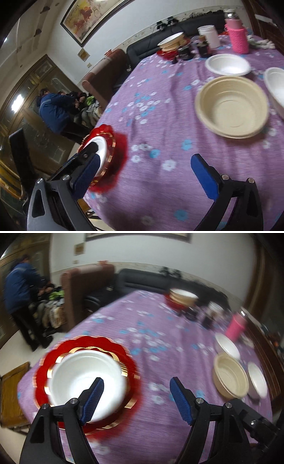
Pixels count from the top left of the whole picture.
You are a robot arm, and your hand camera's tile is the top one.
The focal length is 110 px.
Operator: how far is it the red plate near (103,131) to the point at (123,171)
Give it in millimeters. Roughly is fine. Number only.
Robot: 148
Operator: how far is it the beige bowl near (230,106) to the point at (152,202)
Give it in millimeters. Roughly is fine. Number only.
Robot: 243
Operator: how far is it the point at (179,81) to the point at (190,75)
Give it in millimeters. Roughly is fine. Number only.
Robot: 44
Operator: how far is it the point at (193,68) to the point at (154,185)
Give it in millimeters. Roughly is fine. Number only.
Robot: 368
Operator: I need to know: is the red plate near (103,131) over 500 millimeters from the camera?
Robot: No.
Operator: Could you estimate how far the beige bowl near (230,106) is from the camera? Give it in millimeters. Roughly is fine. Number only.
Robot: 176
